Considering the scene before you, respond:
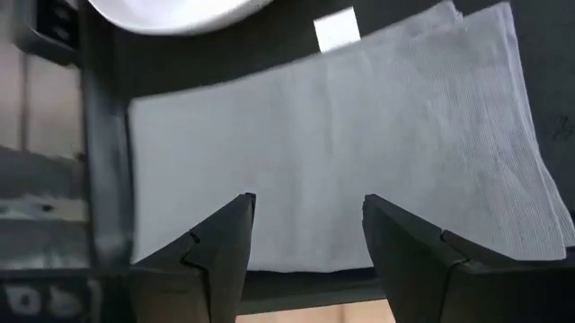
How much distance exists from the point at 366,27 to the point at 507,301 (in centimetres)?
16.3

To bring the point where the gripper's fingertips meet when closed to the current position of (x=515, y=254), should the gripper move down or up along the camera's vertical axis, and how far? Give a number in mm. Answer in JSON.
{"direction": "down", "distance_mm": 23}

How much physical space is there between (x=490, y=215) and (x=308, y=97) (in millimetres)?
113

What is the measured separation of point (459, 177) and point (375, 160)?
0.04m

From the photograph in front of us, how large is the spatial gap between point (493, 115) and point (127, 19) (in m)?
0.25

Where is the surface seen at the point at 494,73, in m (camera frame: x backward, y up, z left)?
(-0.143, 0.044, -0.103)

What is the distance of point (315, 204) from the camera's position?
0.553 feet

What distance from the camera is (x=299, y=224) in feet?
0.56

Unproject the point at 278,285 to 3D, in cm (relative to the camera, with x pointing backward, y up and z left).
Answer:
(-17.0, -7.2, 0.5)

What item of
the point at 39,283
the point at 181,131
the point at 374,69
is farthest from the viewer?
the point at 181,131

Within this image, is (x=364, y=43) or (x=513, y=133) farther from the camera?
(x=364, y=43)

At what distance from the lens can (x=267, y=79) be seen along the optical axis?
7.42 inches

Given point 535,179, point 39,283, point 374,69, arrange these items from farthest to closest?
point 374,69 > point 535,179 > point 39,283

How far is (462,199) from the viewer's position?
5.59 inches

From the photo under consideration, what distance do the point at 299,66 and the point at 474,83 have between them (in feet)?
0.31

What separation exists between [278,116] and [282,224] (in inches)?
2.62

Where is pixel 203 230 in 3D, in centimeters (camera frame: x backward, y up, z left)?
(-7.5, -1.7, 2.1)

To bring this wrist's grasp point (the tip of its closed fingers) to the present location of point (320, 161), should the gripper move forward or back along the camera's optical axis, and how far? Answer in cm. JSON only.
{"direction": "forward", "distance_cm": 6.1}

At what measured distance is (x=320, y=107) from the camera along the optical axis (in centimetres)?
17.4

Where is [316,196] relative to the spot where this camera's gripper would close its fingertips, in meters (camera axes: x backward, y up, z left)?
(-0.060, -0.001, -0.007)

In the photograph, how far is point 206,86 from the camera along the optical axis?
207 mm

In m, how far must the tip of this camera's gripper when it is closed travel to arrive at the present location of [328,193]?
0.06

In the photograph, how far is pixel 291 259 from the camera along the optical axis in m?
0.17

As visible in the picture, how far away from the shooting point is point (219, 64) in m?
0.21

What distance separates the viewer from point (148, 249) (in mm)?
208

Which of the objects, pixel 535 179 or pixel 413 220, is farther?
pixel 535 179
